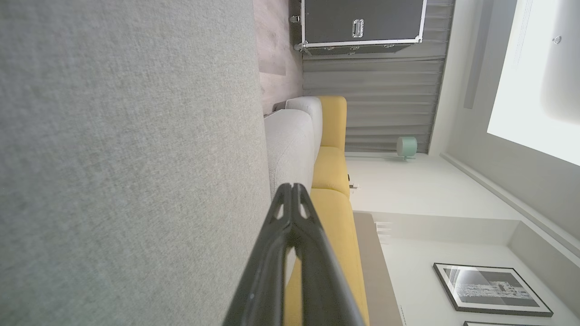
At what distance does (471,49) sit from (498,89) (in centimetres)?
94.5

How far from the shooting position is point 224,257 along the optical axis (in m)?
0.228

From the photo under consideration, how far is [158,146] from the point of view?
0.141 meters

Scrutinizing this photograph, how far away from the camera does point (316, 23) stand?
84.43 inches

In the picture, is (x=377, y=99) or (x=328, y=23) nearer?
(x=328, y=23)

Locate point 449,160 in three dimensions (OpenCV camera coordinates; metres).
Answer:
(2.276, -0.173, 3.106)

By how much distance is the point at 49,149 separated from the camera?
8.5 cm

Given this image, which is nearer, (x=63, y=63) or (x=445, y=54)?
(x=63, y=63)

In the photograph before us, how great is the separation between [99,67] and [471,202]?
2708mm

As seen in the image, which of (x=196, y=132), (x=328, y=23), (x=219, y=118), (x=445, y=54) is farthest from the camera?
(x=445, y=54)

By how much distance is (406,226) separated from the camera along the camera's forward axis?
6.415ft

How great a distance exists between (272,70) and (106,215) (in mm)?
1810

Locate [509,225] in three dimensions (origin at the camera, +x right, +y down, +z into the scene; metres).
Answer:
(1.868, 0.453, 1.797)

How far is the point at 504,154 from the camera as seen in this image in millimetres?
2269

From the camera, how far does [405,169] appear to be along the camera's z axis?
9.510ft

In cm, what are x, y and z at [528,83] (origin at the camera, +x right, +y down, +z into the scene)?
(238.7, -89.5, 208.3)

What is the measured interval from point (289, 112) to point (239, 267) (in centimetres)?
120.3

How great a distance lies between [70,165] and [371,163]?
3.280 m

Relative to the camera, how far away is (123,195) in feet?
0.389

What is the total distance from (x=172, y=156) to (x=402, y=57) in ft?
12.145

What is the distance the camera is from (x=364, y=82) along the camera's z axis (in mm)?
3244

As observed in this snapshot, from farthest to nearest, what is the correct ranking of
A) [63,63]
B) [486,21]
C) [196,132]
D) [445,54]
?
[445,54]
[486,21]
[196,132]
[63,63]

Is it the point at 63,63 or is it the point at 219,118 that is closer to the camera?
the point at 63,63
